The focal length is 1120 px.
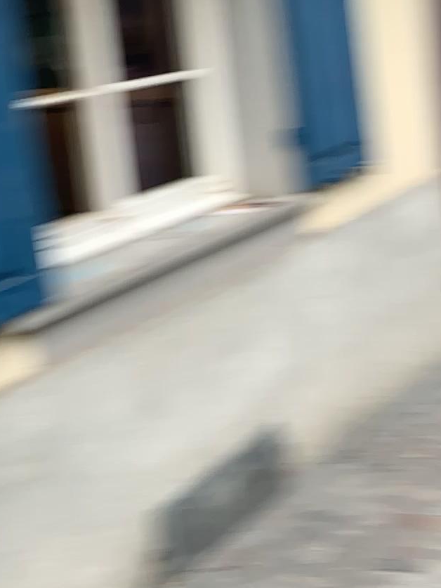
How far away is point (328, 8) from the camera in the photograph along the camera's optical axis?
4.06 meters

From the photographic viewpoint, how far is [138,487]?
3.24m

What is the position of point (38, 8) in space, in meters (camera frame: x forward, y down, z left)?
(3.29, -0.84, 0.54)

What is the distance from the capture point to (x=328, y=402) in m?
4.22

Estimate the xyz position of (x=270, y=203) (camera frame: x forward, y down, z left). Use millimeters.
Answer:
(3880, -312, -171)

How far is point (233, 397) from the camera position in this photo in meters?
3.67

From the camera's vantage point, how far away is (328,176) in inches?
163

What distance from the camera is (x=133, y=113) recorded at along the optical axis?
3.64 m

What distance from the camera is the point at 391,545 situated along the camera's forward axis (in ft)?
11.1

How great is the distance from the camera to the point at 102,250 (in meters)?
3.24

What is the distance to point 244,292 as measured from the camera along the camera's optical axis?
3684mm
